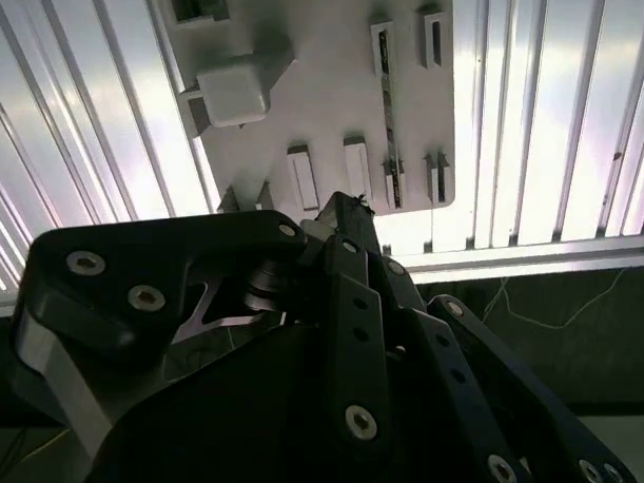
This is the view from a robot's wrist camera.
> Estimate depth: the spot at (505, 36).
0.308 m.
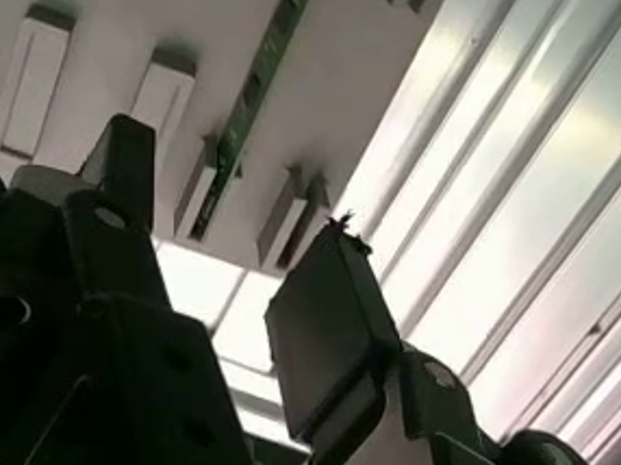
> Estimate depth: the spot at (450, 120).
0.350 m.
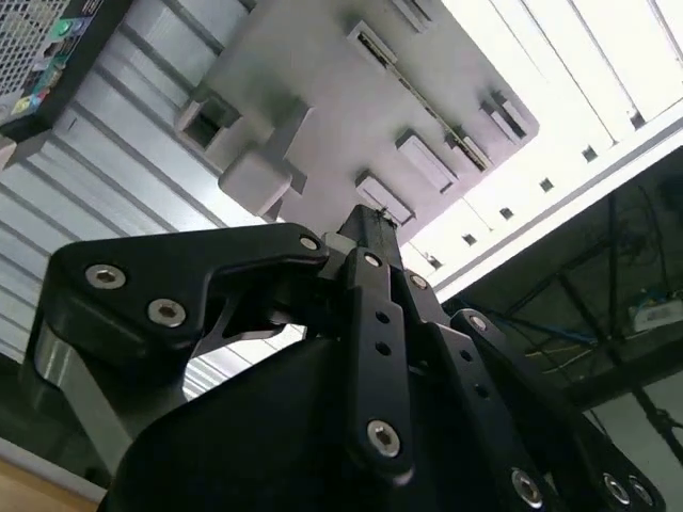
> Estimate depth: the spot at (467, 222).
0.385 m.
